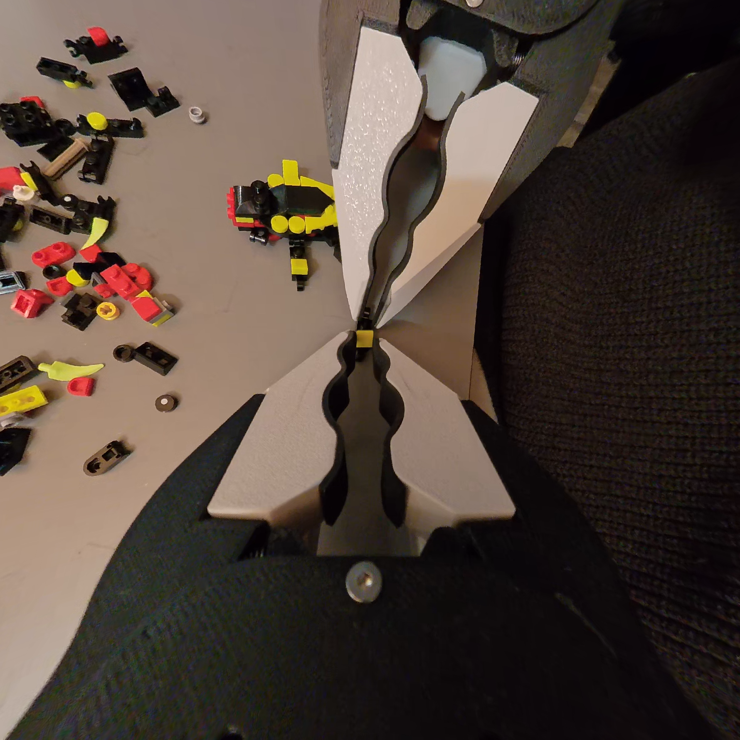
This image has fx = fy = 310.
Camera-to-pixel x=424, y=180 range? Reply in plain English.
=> Pixel x=424, y=180 sits about 19.9 cm away.
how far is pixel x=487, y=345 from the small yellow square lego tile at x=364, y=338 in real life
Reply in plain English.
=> 7.9 cm or so.
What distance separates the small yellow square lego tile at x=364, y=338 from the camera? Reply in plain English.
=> About 15.7 cm from the camera.
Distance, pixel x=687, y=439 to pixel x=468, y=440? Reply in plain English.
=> About 11.1 cm.
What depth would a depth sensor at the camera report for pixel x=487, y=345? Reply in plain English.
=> 18.7 cm, roughly.
